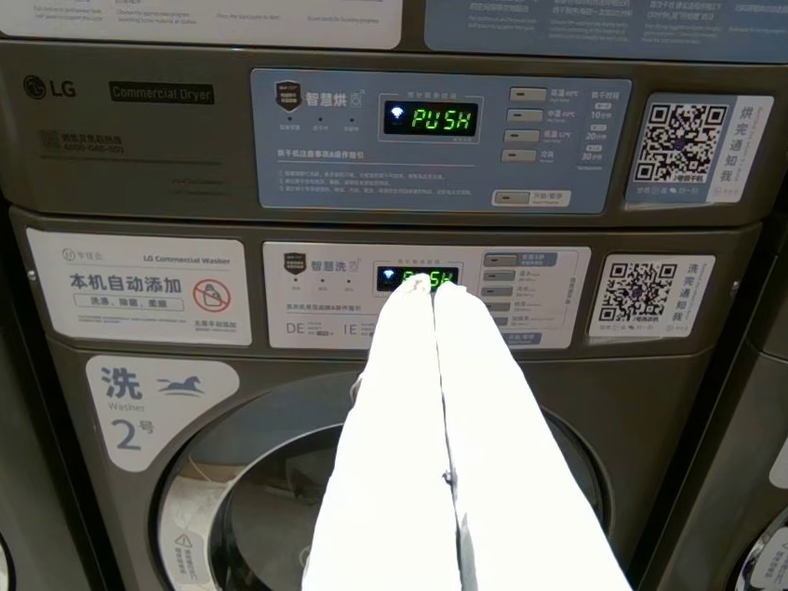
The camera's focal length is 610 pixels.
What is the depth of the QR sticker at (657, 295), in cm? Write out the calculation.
Physical span: about 9.8 cm
Endpoints: (597, 295), (701, 295)
Span in pixels = 701 - 597 = 104 px
Depth = focal length * physical span / span in pixels = 610 * 9.8 / 104 = 57.5 cm
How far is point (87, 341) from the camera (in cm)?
55.5
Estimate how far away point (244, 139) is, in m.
0.46
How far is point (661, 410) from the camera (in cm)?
62.6
